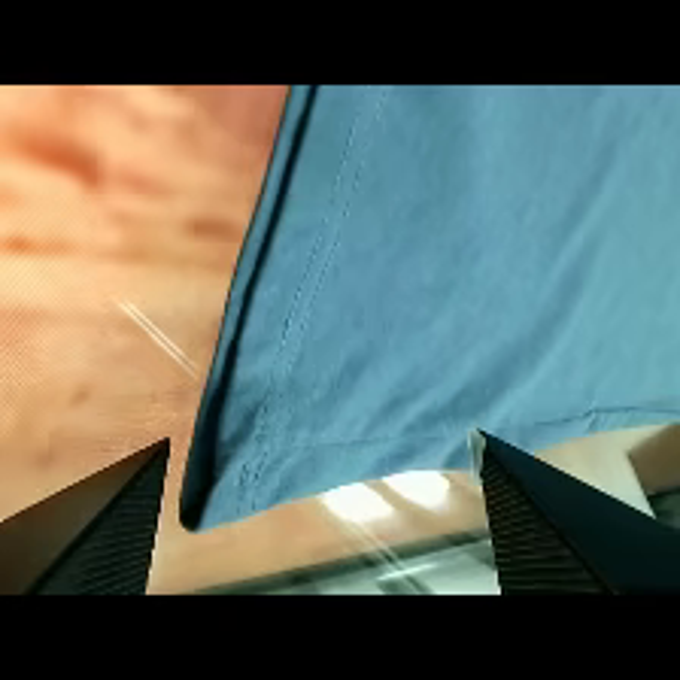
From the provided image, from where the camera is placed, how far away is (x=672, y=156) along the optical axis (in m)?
0.270

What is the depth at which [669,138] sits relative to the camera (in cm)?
26.3
